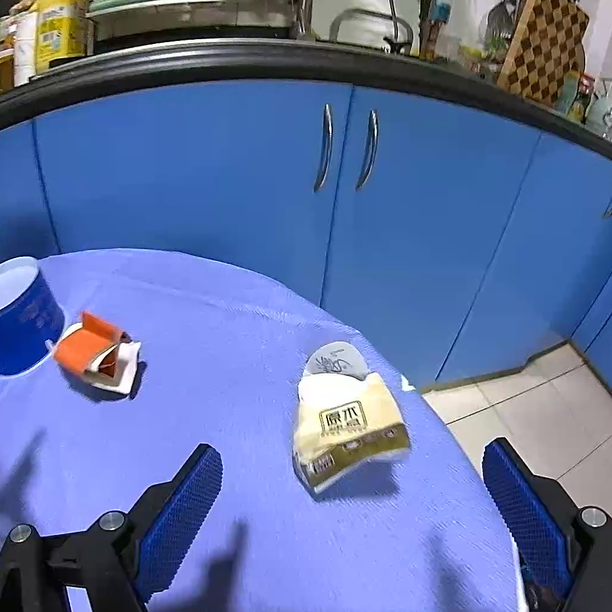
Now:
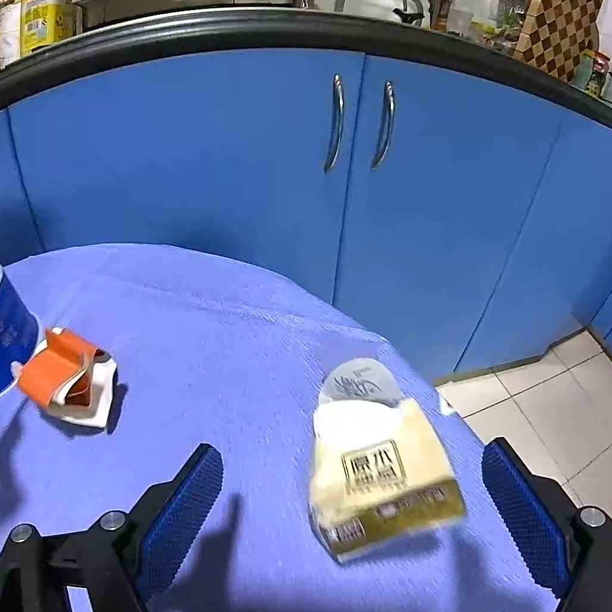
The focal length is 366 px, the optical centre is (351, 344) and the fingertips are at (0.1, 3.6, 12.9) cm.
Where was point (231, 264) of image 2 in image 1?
[233, 269]
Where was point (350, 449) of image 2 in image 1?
[326, 408]
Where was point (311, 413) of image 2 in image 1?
[297, 384]
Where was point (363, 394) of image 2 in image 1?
[338, 369]
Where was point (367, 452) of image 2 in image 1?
[339, 409]
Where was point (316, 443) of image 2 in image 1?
[300, 406]
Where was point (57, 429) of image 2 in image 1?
[85, 396]
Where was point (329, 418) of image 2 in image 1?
[310, 386]
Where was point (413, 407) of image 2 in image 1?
[376, 379]
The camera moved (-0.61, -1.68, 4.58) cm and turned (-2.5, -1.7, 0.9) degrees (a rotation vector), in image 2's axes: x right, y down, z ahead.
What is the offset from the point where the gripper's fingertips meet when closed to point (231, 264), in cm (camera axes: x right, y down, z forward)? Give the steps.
Same point in image 1: (233, 269)
Lens distortion: too large to triangulate
Depth: about 24.7 cm
Right of the camera: about -8.5 cm
Down from the camera: about -5.7 cm
From the fingertips = (right, down, depth) - fingertips = (-8.5, -5.7, 24.7) - (0.1, 3.6, 12.9) = (-8.6, -9.3, 11.8) cm
If I closed now, would that point be between the fingertips? no
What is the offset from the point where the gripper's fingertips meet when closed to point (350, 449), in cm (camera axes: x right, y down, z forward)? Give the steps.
Same point in image 1: (326, 408)
Lens distortion: small
Corrected for the turn = (326, 408) rotated by (2.5, 1.7, -0.9) degrees = (338, 392)
Disparity in y = 392 - 449 = -57 px
Pixels from centre = 392 - 344 = 48 px
Depth = (focal length * move down - pixels from centre * move ahead) / disparity = (366 * (-1.68) - 48 * 4.58) / (-57) = (-614.88 - 219.84) / (-57) = -834.72 / (-57) = 14.6 cm
Right of the camera = (x - centre x) * depth / focal length = (350 - 351) * 14.6 / 366 = 0.0 cm
Down from the camera = (y - centre y) * depth / focal length = (449 - 344) * 14.6 / 366 = 4.2 cm
From the fingertips = (right, down, depth) - fingertips = (0.0, 4.2, 14.6) - (0.1, 3.6, 12.9) = (-0.1, 0.6, 1.7) cm
If I closed now, would that point be between the fingertips? maybe
